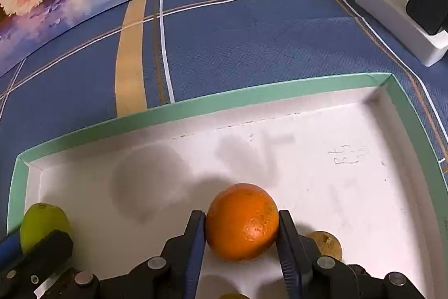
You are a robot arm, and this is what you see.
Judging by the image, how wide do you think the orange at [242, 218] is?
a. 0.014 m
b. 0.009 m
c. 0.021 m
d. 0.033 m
d. 0.033 m
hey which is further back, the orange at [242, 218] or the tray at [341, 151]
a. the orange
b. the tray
b. the tray
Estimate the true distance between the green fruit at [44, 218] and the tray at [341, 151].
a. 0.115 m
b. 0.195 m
b. 0.195 m
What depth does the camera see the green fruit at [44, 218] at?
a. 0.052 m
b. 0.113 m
b. 0.113 m
